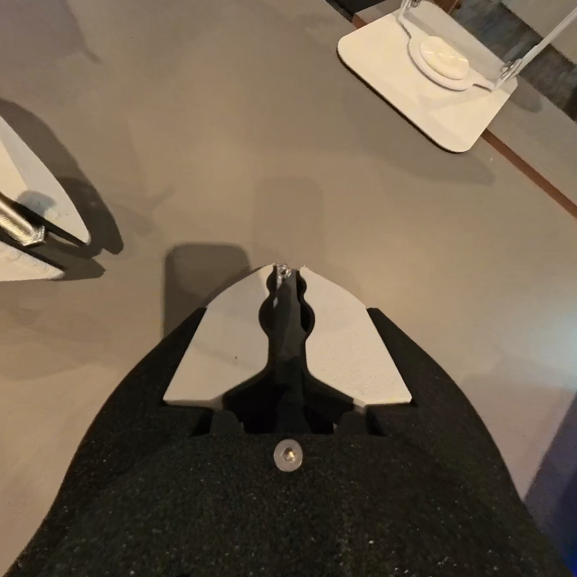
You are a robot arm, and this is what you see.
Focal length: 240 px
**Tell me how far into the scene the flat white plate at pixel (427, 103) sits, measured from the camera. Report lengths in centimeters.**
24.6 centimeters.

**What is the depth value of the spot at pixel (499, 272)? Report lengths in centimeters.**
20.1 centimeters.

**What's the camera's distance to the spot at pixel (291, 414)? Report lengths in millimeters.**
130 millimeters.

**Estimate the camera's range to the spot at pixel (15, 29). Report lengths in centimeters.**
16.0 centimeters.

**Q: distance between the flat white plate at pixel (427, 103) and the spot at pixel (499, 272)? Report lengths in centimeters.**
18.4 centimeters.

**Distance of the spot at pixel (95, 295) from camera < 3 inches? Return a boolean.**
False

